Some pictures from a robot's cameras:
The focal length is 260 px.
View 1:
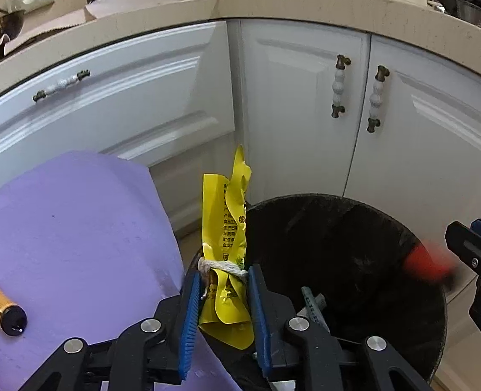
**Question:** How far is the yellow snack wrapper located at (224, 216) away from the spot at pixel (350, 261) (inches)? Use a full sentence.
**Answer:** In the real scene, the yellow snack wrapper located at (224, 216) and the spot at pixel (350, 261) are separated by 10.7in, point to point.

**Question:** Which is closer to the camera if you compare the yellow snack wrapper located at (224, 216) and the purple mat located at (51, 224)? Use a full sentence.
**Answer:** Of the two, the yellow snack wrapper located at (224, 216) and the purple mat located at (51, 224), the one nearest the camera is the yellow snack wrapper.

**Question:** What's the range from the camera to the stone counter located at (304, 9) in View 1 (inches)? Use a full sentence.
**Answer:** Measured from the camera, the stone counter located at (304, 9) in View 1 is 14.1in away.

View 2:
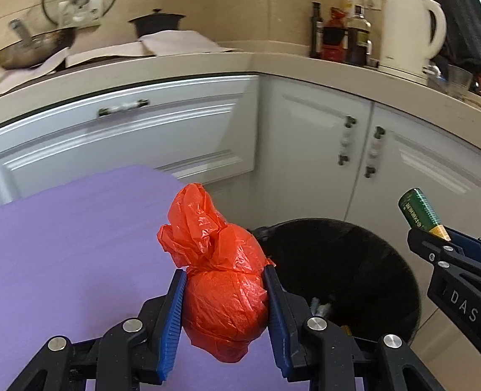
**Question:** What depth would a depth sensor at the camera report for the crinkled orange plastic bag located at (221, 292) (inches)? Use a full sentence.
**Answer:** The distance between the camera and the crinkled orange plastic bag located at (221, 292) comes out to 3.6in.

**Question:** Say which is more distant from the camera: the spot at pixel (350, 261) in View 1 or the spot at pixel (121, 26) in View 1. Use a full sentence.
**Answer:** Of the spot at pixel (350, 261) in View 1 and the spot at pixel (121, 26) in View 1, the one with the larger depth is the spot at pixel (121, 26) in View 1.

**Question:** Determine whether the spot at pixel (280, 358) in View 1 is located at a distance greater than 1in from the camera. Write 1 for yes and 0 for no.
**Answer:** 1

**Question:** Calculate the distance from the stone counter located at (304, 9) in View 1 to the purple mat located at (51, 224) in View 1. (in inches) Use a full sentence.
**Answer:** Going straight from the stone counter located at (304, 9) in View 1 to the purple mat located at (51, 224) in View 1 covers 19.1in.

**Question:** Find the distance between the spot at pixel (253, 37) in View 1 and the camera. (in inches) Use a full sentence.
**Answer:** The distance between the camera and the spot at pixel (253, 37) in View 1 comes out to 20.3in.

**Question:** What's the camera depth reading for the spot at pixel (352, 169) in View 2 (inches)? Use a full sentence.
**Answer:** The distance between the camera and the spot at pixel (352, 169) in View 2 comes out to 22.5in.

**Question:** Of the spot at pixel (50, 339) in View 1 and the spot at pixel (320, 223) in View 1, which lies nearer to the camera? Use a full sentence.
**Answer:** Out of the spot at pixel (50, 339) in View 1 and the spot at pixel (320, 223) in View 1, closest to the camera is the spot at pixel (50, 339) in View 1.

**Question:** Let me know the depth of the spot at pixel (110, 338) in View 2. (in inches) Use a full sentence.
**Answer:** The distance from the camera to the spot at pixel (110, 338) in View 2 is 2.4in.

